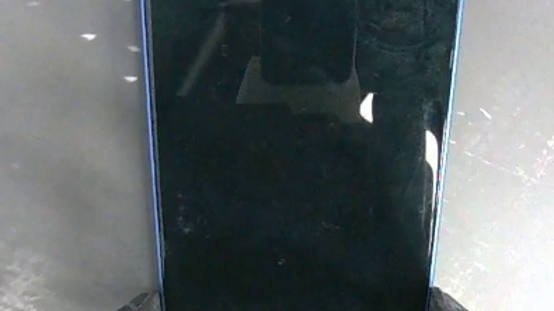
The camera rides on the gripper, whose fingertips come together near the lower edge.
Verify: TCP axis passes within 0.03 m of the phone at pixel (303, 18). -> No.
